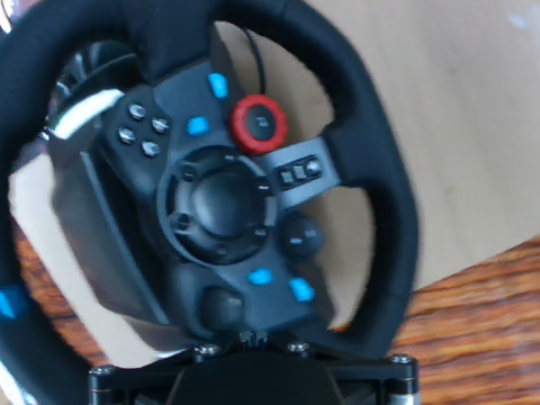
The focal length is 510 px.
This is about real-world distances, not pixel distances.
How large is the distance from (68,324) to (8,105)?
406 mm

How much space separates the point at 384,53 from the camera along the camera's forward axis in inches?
16.00

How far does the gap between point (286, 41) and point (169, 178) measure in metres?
0.113

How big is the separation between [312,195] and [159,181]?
95 millimetres

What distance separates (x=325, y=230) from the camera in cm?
45.6

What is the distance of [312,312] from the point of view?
29.8cm

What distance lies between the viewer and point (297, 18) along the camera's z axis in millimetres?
300

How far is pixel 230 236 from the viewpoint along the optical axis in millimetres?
273

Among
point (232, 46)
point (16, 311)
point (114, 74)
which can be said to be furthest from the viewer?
point (232, 46)

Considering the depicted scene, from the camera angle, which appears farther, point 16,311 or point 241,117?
point 241,117

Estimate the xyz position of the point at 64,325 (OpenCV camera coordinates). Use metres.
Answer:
(-0.231, 0.139, 0.568)

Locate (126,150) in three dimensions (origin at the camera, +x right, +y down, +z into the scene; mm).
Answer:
(-74, -27, 263)

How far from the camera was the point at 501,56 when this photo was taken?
0.387m

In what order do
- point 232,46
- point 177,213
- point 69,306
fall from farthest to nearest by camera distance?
1. point 69,306
2. point 232,46
3. point 177,213

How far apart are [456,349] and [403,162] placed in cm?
22.0

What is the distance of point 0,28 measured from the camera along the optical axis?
48.8 centimetres

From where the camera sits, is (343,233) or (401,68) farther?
(343,233)

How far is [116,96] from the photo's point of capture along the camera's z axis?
0.282 m

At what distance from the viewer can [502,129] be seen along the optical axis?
15.73 inches

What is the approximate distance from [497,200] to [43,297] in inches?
18.69

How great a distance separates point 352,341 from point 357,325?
1.2 centimetres

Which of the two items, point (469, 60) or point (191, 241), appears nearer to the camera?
point (191, 241)

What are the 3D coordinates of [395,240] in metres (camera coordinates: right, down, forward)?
(0.080, 0.024, 0.325)
